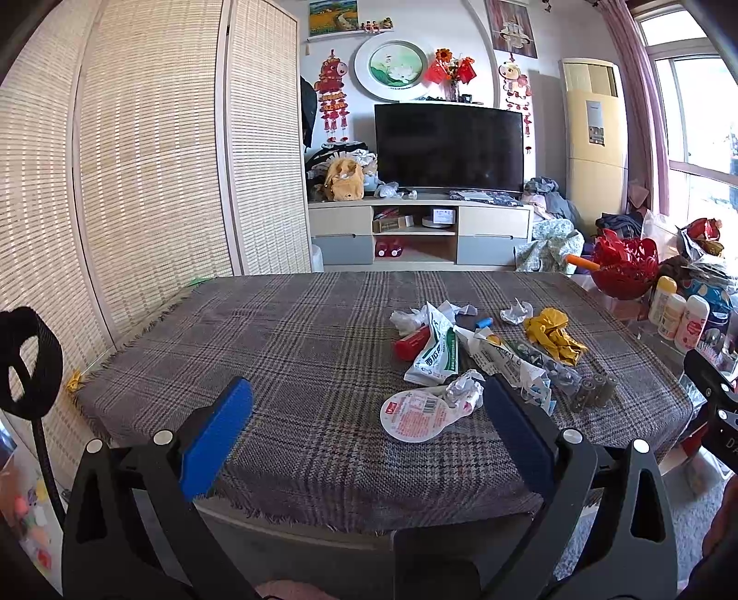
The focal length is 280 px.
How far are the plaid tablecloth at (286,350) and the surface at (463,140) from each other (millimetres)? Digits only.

1902

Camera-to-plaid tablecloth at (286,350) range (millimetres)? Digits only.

402

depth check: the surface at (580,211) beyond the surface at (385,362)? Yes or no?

Yes

